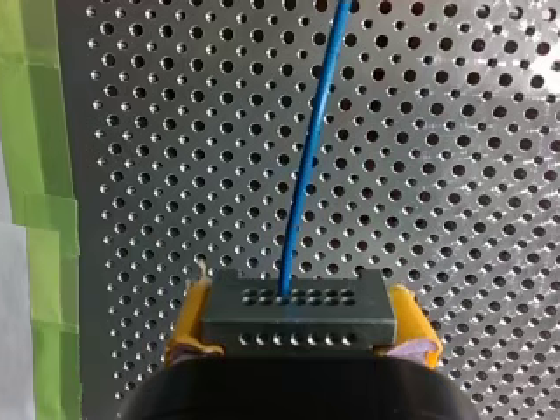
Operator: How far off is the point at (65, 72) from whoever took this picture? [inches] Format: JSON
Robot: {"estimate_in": 14.5}
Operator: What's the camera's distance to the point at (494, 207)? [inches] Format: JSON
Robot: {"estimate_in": 14.3}
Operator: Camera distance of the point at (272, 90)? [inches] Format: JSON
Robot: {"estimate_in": 14.0}
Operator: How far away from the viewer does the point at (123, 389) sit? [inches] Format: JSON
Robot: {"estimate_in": 17.4}
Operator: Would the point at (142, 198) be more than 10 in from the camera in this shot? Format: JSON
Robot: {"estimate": true}
